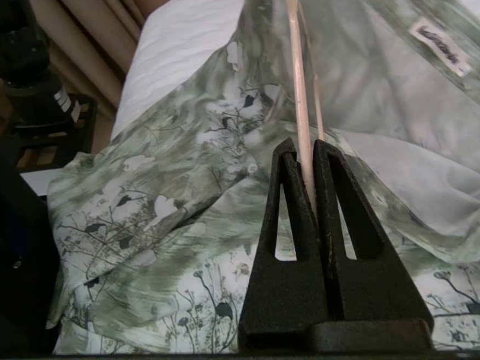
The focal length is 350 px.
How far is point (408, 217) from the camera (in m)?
0.266
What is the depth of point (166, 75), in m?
0.578
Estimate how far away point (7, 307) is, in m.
0.329
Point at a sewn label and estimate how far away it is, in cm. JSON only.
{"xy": [429, 34], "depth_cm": 26.2}
